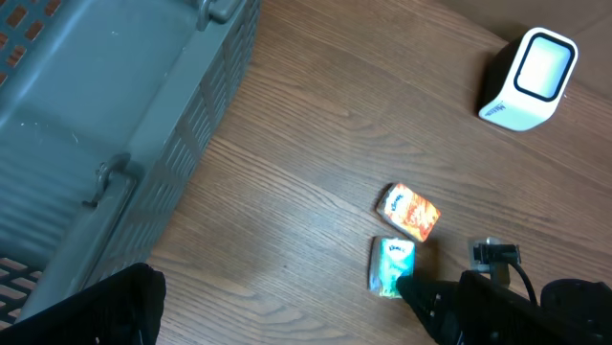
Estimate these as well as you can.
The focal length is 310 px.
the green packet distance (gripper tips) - 13 inches.
